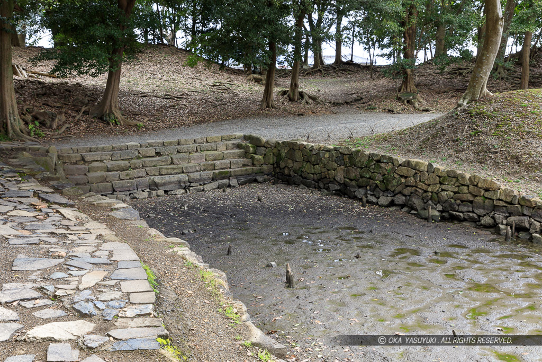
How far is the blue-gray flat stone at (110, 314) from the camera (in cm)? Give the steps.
Endpoints: (101, 313), (118, 313)
Real span ≈ 12.1 cm
Span in the image = 118 - 101 = 17 px
Focal length ≈ 400 px
Distance from the camera = focal length * real span / span in the image = 400 * 12.1 / 17 = 284.7 cm
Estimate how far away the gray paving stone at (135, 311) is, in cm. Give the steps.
Endpoints: (118, 313), (154, 308)
Real span ≈ 27.1 cm
Span in the image = sqrt((154 - 118)^2 + (313 - 308)^2) = 36 px
Distance from the camera = focal length * real span / span in the image = 400 * 27.1 / 36 = 301.1 cm
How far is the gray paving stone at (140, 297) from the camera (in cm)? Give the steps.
Endpoints: (129, 298), (155, 297)
Real span ≈ 21.1 cm
Span in the image = sqrt((155 - 129)^2 + (298 - 297)^2) = 26 px
Distance from the camera = focal length * real span / span in the image = 400 * 21.1 / 26 = 324.6 cm
